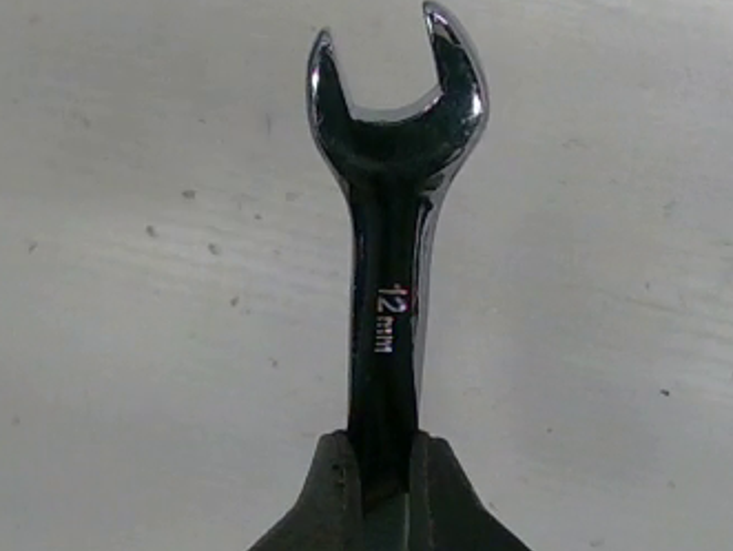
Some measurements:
**From where this photo was taken, how far away is the spot at pixel (592, 394) (cm)? Leave out the unit.**
23.5

**From where this photo was taken, how far away is the spot at pixel (333, 12) (cm)? Leave out the unit.**
22.1

**From where this photo was taken, how far away is the spot at pixel (269, 381) (cm)? Leave out the unit.**
24.9

**From where this photo was taken, how far away is the spot at pixel (497, 545) (cm)? Leave out the unit.**
9.3

**From where this photo was taken, how far away is the spot at pixel (40, 474) (cm)? Leave out the unit.**
26.8

